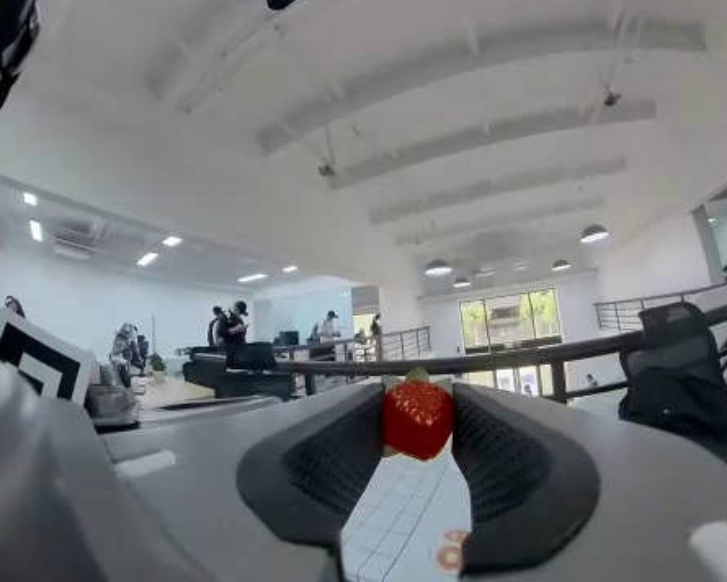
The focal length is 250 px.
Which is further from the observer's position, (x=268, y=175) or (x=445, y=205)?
(x=445, y=205)

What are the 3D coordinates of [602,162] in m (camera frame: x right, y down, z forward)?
(4.238, -2.276, 2.782)

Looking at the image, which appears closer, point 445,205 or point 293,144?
point 293,144

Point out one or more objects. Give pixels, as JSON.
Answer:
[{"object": "strawberry", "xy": [420, 420]}]

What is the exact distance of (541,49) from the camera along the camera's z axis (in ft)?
4.153

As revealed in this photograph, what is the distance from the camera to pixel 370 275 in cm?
514.1

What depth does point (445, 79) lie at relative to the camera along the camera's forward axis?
181.1cm

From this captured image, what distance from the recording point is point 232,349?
5.154ft

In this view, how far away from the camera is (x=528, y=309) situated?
5.575 metres

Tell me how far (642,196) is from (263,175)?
6393 mm

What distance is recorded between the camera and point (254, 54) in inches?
60.27

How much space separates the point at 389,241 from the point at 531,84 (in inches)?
176.57

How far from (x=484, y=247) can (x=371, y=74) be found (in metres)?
5.398

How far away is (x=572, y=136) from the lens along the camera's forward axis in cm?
242.3

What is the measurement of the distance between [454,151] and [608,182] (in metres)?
3.447

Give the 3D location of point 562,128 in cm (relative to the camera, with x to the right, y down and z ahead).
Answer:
(265.4, -222.0, 222.8)

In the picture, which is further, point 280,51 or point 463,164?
point 463,164

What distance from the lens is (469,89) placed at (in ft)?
6.891
